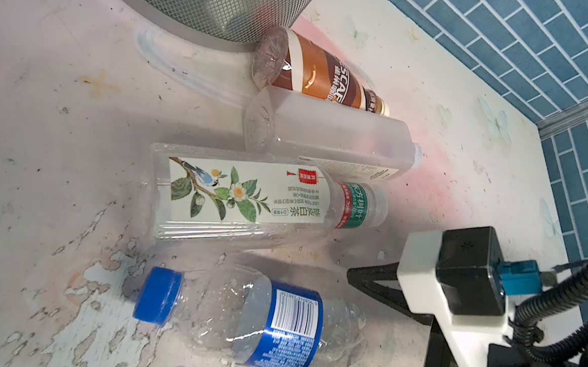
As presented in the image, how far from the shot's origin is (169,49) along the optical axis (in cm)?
32.0

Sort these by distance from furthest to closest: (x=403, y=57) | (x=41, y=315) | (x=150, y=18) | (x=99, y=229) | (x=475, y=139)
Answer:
(x=475, y=139) > (x=403, y=57) > (x=150, y=18) > (x=99, y=229) > (x=41, y=315)

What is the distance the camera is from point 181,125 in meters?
0.303

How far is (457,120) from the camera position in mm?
550

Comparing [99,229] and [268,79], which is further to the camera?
[268,79]

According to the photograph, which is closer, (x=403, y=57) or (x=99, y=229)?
(x=99, y=229)

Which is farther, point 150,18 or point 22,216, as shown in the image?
point 150,18

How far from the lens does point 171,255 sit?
0.269 metres

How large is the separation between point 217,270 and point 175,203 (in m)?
0.082

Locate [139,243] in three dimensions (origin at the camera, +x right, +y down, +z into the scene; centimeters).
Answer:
(-10.3, 3.9, 26.3)

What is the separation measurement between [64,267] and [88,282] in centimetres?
1.5

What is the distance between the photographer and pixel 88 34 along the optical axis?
0.957 ft

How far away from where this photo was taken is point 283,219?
0.828 ft

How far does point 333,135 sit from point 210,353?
0.185 meters

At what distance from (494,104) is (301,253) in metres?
0.572

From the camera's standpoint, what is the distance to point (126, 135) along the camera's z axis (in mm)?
281

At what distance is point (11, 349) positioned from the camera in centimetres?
21.7

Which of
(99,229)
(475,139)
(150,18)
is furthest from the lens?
(475,139)

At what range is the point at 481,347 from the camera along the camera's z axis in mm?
179

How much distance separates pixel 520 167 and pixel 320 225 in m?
0.574

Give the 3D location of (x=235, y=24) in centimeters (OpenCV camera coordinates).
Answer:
(-4.8, -13.1, 31.7)

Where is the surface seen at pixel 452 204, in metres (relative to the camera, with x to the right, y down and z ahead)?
(0.234, 0.031, 0.468)

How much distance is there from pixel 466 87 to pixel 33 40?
2.004ft
